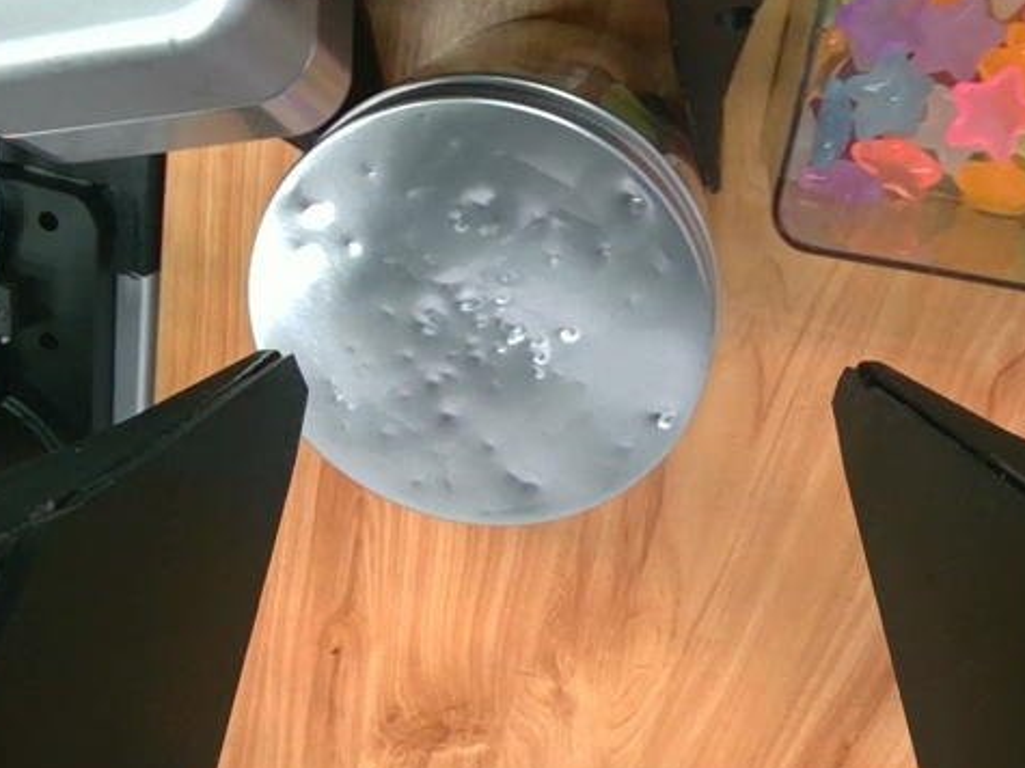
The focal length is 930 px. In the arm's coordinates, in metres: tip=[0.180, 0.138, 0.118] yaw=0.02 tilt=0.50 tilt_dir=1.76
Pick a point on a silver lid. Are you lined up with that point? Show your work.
Silver lid: at (482, 270)
Going straight down, the gripper lands at: (573, 341)
Offset right in the image ~ -0.017 m
Offset up in the image ~ 0.012 m
Image right, in the arm's axes = (cos(yaw), sin(yaw)) = (cos(0.02), sin(0.02)) = (1.000, 0.020)
Image up, in the arm's axes = (-sin(yaw), cos(yaw)) = (-0.020, 1.000)
Move = offset right * image right + offset up * image up = -0.017 * (1.000, 0.020) + 0.012 * (-0.020, 1.000) = (-0.017, 0.012) m
Target = tip + move = (0.180, 0.138) + (-0.017, 0.012) = (0.163, 0.150) m
Distance to move = sqrt((-0.017)**2 + 0.012**2) = 0.021 m
Lined up (within 0.02 m)? 0.021 >= 0.02, so no
